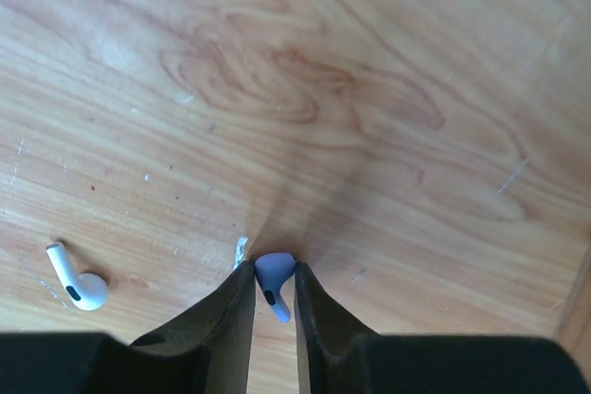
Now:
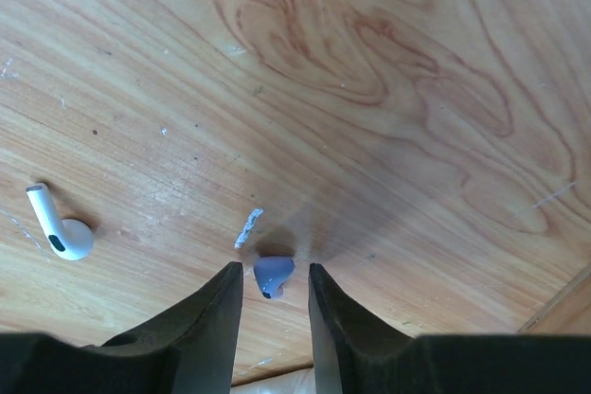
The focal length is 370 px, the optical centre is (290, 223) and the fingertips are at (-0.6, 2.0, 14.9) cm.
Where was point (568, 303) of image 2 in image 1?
[583, 295]
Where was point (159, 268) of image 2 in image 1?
[169, 313]
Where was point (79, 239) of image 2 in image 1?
[93, 289]
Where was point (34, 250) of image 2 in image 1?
[62, 310]
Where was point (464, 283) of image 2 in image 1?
[468, 288]
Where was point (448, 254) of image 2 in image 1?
[437, 257]
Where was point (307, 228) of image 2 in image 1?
[292, 250]
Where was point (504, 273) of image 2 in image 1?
[503, 270]
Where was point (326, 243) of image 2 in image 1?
[314, 263]
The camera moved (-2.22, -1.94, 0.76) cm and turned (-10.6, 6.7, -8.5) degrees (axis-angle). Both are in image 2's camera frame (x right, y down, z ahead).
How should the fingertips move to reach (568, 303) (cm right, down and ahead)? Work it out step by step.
In image 1: (583, 295)
Lens distortion: small
Corrected for the turn = (583, 295) rotated by (10.6, -6.7, 8.5) degrees = (505, 258)
Parallax in x = 505 - 568 = -63 px
Pixels from centre = 505 - 290 = 215 px
Depth = (focal length * move right - pixels from centre * move ahead) / parallax = (370 * (-2.22) - 215 * 0.76) / (-63) = (-821.4 - 163.4) / (-63) = -984.8 / (-63) = 15.6 cm
Right of the camera ~ 11.9 cm
Down from the camera ~ 3.4 cm
Offset = (right, down, depth) - fingertips = (11.9, 3.4, 15.6) - (-0.6, 2.0, 14.9) = (12.5, 1.4, 0.7) cm
If I closed now, would that point be between the fingertips? no
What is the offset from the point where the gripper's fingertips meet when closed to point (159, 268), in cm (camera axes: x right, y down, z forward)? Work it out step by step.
In image 1: (169, 313)
Lens distortion: small
Corrected for the turn = (169, 313) rotated by (10.6, -6.7, 8.5) degrees = (115, 223)
Parallax in y = 223 - 268 = -45 px
Pixels from centre = 223 - 223 = 0 px
Depth = (focal length * move down - pixels from centre * move ahead) / parallax = (370 * (-1.94) - 0 * 0.76) / (-45) = (-717.8 - 0) / (-45) = -717.8 / (-45) = 16.0 cm
Right of the camera = (x - centre x) * depth / focal length = (159 - 290) * 16.0 / 370 = -5.7 cm
Down from the camera = (y - centre y) * depth / focal length = (268 - 223) * 16.0 / 370 = 1.9 cm
Offset = (right, down, depth) - fingertips = (-5.7, 1.9, 16.0) - (-0.6, 2.0, 14.9) = (-5.1, -0.1, 1.1) cm
If I closed now, would that point be between the fingertips? no
